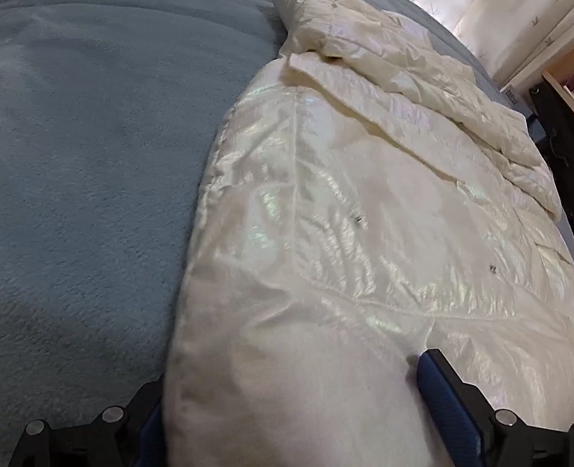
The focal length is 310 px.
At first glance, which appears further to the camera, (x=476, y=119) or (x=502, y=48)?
(x=502, y=48)

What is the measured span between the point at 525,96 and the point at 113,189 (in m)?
1.65

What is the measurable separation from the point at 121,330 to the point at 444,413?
118 millimetres

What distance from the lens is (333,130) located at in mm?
184

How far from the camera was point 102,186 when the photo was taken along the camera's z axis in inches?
4.80

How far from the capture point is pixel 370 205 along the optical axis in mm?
163

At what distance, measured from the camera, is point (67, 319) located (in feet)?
0.30

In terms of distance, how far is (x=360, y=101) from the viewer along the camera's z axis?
218mm

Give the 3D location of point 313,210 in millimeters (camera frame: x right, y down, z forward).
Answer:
(12, -11, 141)

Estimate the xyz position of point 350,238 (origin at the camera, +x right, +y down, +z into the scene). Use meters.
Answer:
(0.029, 0.002, 0.142)

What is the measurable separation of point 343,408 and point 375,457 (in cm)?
1.9

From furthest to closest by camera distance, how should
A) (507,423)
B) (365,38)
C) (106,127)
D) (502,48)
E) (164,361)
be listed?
(502,48) → (365,38) → (106,127) → (164,361) → (507,423)

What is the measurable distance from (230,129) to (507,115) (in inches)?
16.48

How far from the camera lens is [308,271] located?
12.0 cm

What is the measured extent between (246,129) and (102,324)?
0.394 feet

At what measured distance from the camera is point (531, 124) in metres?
1.00

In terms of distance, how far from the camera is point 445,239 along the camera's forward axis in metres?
0.18

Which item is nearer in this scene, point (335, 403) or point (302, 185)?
point (335, 403)

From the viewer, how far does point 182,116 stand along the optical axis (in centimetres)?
16.4

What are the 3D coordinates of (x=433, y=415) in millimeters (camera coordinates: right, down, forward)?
(52, 63, 86)

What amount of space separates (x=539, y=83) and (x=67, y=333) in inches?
65.31

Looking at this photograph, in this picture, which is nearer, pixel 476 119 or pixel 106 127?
pixel 106 127

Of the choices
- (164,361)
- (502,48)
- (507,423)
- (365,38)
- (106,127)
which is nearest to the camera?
(507,423)
